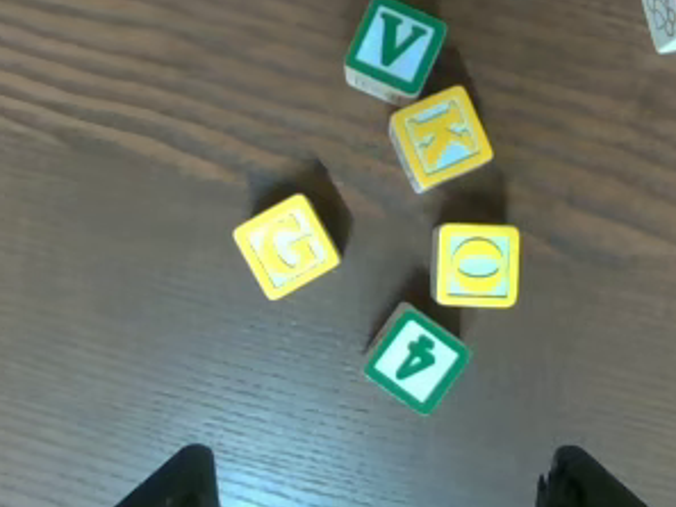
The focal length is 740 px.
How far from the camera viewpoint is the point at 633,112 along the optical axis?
0.297 m

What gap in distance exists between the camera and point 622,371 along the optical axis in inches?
11.74

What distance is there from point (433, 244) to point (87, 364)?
148mm

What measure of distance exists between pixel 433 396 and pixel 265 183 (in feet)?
0.355

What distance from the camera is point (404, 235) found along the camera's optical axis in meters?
0.301

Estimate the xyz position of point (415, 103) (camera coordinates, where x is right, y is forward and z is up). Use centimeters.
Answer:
(3.1, 29.5, 6.1)

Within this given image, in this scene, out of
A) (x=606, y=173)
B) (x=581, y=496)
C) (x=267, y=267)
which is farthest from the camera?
(x=606, y=173)

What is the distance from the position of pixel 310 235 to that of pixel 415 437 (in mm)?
96

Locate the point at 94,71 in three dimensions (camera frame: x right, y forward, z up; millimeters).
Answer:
(-99, 305, 75)

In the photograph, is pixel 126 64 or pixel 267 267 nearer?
pixel 267 267

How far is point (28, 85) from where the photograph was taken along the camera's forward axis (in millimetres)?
306

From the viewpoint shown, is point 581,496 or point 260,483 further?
point 260,483

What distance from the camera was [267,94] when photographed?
0.992 feet

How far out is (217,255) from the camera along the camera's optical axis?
0.304m

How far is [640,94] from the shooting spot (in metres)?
0.297

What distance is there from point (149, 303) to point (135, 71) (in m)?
0.095

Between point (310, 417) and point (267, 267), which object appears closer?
point (267, 267)

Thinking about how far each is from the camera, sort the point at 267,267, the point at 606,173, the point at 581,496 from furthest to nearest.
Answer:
the point at 606,173, the point at 267,267, the point at 581,496

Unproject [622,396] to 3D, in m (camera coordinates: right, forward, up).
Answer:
(0.116, 0.298, -0.058)

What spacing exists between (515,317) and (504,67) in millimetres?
103

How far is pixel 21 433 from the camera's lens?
30.7 centimetres

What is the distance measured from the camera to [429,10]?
0.300 meters

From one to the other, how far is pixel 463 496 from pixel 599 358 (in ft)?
0.260
